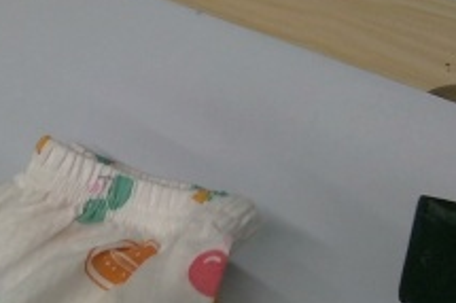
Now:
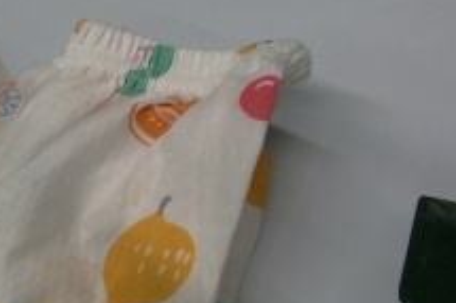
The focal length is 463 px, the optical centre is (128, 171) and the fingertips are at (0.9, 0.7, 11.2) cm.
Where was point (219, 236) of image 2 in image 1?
out of view
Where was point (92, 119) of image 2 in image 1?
[50, 248]
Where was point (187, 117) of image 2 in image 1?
[140, 276]
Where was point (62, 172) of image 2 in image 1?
out of view
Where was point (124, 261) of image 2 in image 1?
out of view
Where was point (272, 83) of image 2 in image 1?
[219, 259]
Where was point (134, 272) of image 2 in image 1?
out of view
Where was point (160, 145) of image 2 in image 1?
[114, 297]
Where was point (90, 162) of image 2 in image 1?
out of view
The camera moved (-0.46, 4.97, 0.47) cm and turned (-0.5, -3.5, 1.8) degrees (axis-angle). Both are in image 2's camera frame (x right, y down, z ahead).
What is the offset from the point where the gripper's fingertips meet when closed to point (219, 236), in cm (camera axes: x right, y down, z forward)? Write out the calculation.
In image 1: out of view, so can't triangulate
Depth by eye: about 13.2 cm
Right of the camera = (x - centre x) * depth / focal length = (219 - 128) * 13.2 / 463 = 2.6 cm
Down from the camera = (y - centre y) * depth / focal length = (236 - 171) * 13.2 / 463 = 1.9 cm
Offset = (right, down, depth) - fingertips = (2.6, 1.9, 13.2) - (0.9, 0.7, 11.2) = (1.7, 1.2, 2.0) cm
Is that point where the fingertips would close? maybe
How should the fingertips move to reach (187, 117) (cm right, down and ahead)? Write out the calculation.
In image 1: (140, 276)
Lens distortion: small
Corrected for the turn = (140, 276) rotated by (0.5, 3.5, -1.8) degrees = (172, 271)
Parallax in y = 271 - 117 = 154 px
Pixels from centre = 271 - 171 = 100 px
Depth = (focal length * move down - pixels from centre * move ahead) / parallax = (463 * 4.97 - 100 * 0.47) / 154 = (2301.11 - 47) / 154 = 2254.11 / 154 = 14.6 cm
Right of the camera = (x - centre x) * depth / focal length = (187 - 128) * 14.6 / 463 = 1.9 cm
Down from the camera = (y - centre y) * depth / focal length = (117 - 171) * 14.6 / 463 = -1.7 cm
Offset = (right, down, depth) - fingertips = (1.9, -1.7, 14.6) - (0.9, 0.7, 11.2) = (1.0, -2.4, 3.4) cm
Is that point where the fingertips would close? no
